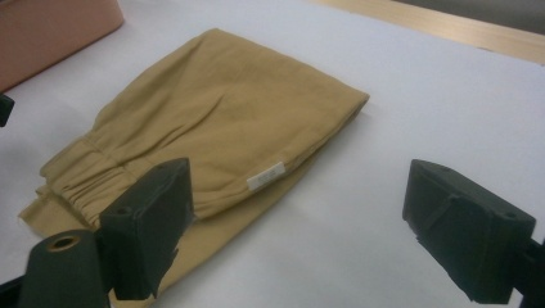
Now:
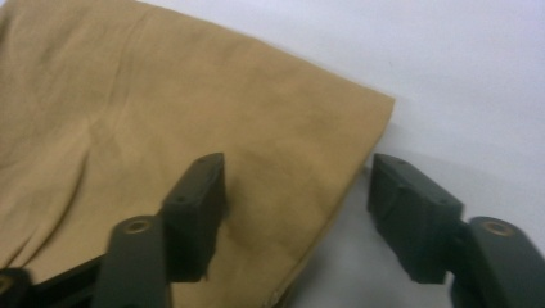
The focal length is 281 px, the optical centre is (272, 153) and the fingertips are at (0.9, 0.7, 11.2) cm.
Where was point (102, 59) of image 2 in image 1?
[237, 63]
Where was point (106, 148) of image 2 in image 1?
[229, 97]
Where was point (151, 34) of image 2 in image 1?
[263, 57]
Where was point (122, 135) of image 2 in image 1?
[238, 94]
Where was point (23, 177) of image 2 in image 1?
[186, 103]
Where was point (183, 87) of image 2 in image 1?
[273, 80]
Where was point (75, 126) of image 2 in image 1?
[214, 88]
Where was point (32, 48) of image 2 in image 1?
[207, 54]
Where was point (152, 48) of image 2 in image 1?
[262, 62]
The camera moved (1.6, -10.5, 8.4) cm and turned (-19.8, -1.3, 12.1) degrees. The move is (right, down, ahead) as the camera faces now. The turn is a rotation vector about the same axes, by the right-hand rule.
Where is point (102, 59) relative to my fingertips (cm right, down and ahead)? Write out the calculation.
In image 1: (237, 63)
Lens distortion: small
With the camera's turn undone = (237, 63) rotated by (19.8, 1.3, -12.1) degrees = (204, -50)
Disparity in y = -50 − 59 = -109 px
Pixels from centre = -50 − 153 = -203 px
Depth = (focal length × move down − pixels from centre × move ahead) ÷ disparity = (281 × (-10.5) − (-203) × 8.4) ÷ (-109) = (-2950.5 − (-1705.2)) ÷ (-109) = -1245.3 ÷ (-109) = 11.4 cm
Right of the camera = (x − centre x) × depth ÷ focal length = (102 − 272) × 11.4 ÷ 281 = -6.9 cm
Down from the camera = (y − centre y) × depth ÷ focal length = (59 − 153) × 11.4 ÷ 281 = -3.8 cm
Offset = (right, down, depth) − fingertips = (-6.9, -3.8, 11.4) − (0.9, 0.7, 11.2) = (-7.8, -4.5, 0.2) cm
Is that point where the fingertips would close? no
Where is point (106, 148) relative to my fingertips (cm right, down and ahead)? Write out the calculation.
In image 1: (229, 97)
Lens distortion: small
With the camera's turn undone = (229, 97) rotated by (19.8, 1.3, -12.1) degrees = (207, -3)
Disparity in y = -3 − 148 = -151 px
Pixels from centre = -3 − 153 = -156 px
Depth = (focal length × move down − pixels from centre × move ahead) ÷ disparity = (281 × (-10.5) − (-156) × 8.4) ÷ (-151) = (-2950.5 − (-1310.4)) ÷ (-151) = -1640.1 ÷ (-151) = 10.9 cm
Right of the camera = (x − centre x) × depth ÷ focal length = (106 − 272) × 10.9 ÷ 281 = -6.4 cm
Down from the camera = (y − centre y) × depth ÷ focal length = (148 − 153) × 10.9 ÷ 281 = -0.2 cm
Offset = (right, down, depth) − fingertips = (-6.4, -0.2, 10.9) − (0.9, 0.7, 11.2) = (-7.3, -0.9, -0.3) cm
Is that point where the fingertips would close? no
